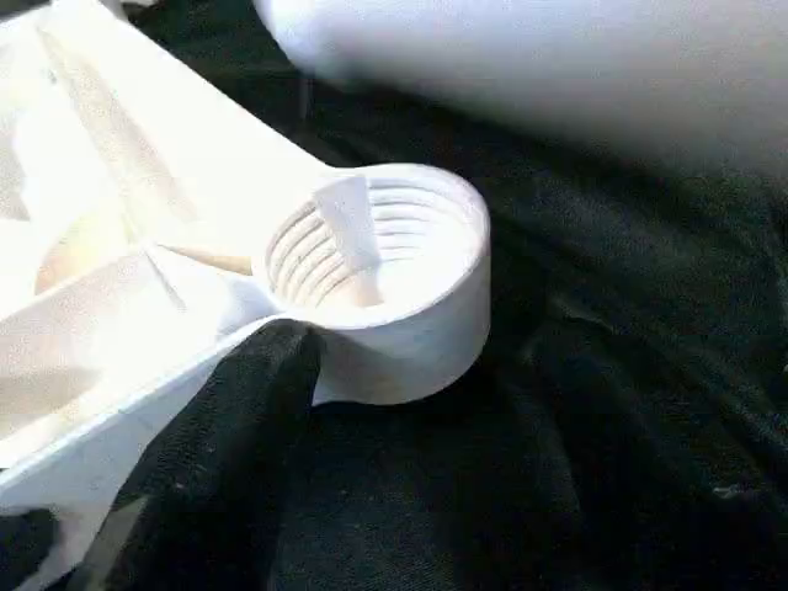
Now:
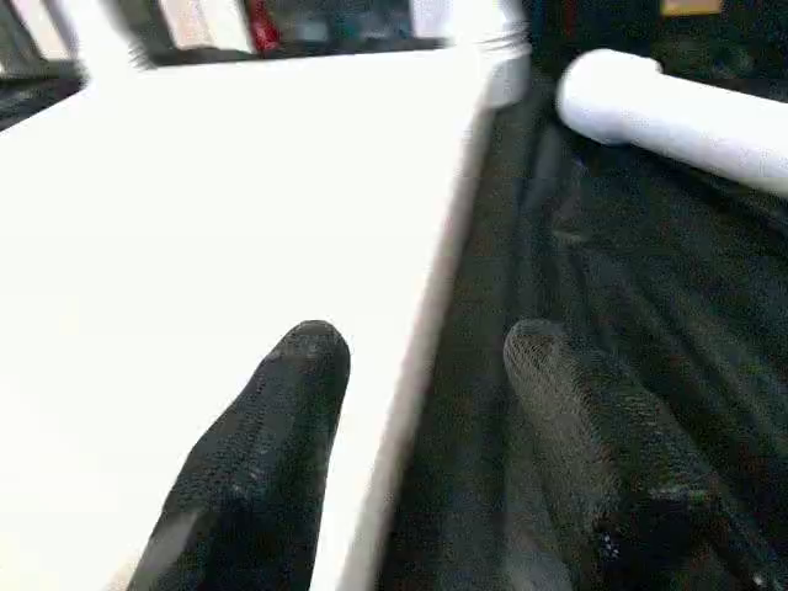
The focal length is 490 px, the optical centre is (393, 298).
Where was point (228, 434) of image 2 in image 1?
on the gripper
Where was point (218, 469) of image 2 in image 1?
on the gripper
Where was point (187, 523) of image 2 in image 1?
on the gripper
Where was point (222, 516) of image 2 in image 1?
on the gripper
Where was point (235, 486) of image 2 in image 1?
on the gripper
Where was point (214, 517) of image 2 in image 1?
on the gripper
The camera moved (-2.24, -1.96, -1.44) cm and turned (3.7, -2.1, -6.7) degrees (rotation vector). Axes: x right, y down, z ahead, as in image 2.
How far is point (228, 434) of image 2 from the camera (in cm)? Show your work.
In image 1: it moves with the camera, so can't triangulate
Estimated depth ≈ 7.2 cm
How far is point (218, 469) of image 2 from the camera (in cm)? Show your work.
In image 1: it moves with the camera, so can't triangulate
Estimated depth ≈ 6.6 cm
